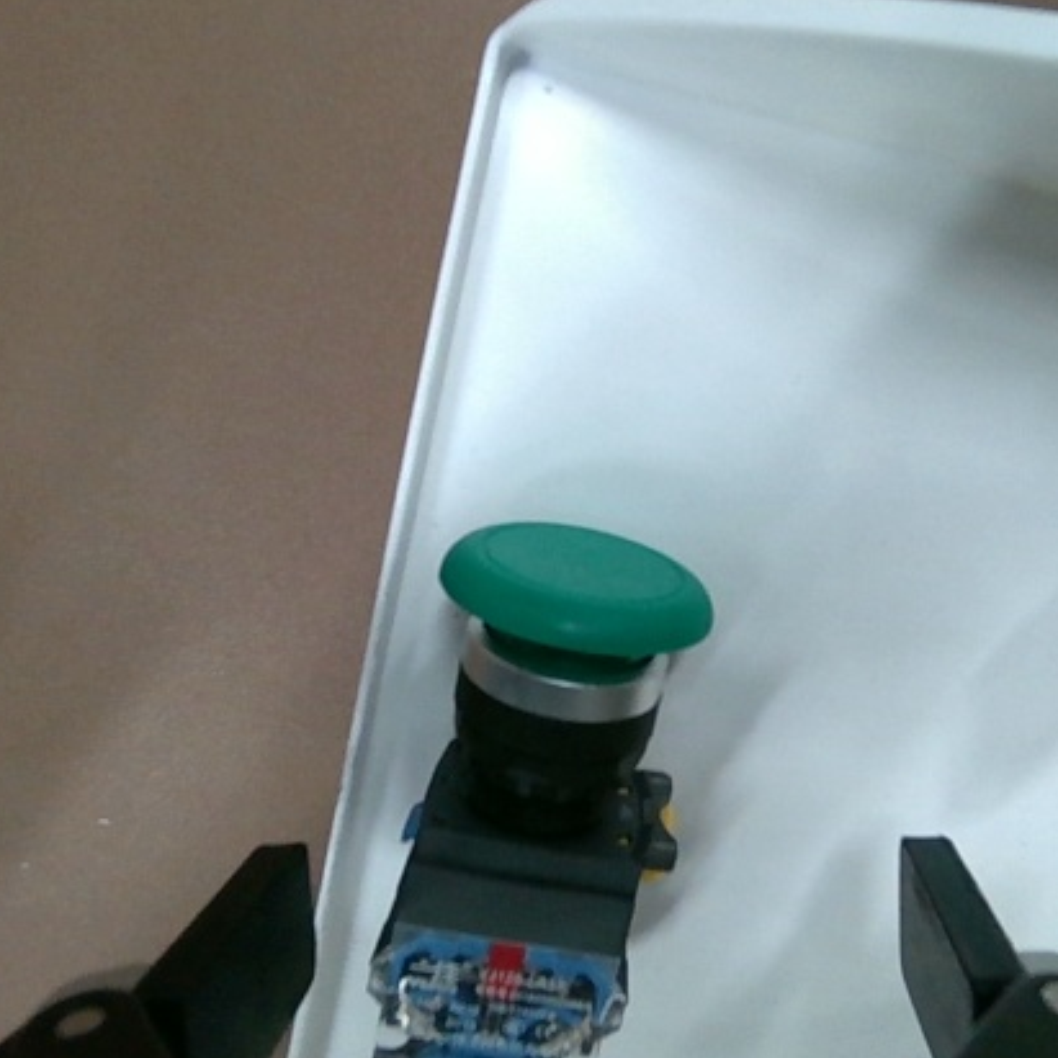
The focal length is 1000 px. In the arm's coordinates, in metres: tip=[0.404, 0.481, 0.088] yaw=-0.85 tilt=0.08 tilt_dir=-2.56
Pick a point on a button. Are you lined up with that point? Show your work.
Button: at (570, 722)
Spot straight below the gripper: (604, 855)
Error right in the image ~ -0.003 m
Error up in the image ~ 0.027 m
Image right, in the arm's axes = (cos(yaw), sin(yaw)) = (cos(-0.85), sin(-0.85)) = (0.660, -0.751)
Image up, in the arm's axes = (-sin(yaw), cos(yaw)) = (0.751, 0.660)
Move = error right * image right + error up * image up = -0.003 * (0.660, -0.751) + 0.027 * (0.751, 0.660) = (0.018, 0.020) m
New position = tip + move = (0.404, 0.481) + (0.018, 0.020) = (0.422, 0.501) m
Distance to move = sqrt(0.018**2 + 0.020**2) = 0.027 m
Lined up (within 0.02 m)? 0.027 >= 0.02, so no
